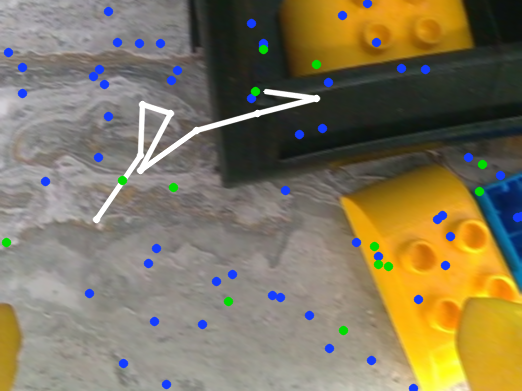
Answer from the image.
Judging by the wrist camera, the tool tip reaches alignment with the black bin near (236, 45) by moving up.
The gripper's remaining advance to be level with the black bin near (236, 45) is 3.3 cm.
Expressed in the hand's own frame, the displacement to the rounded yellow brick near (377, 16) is 4.4 cm to the right, 4.8 cm up and 7.9 cm forward.
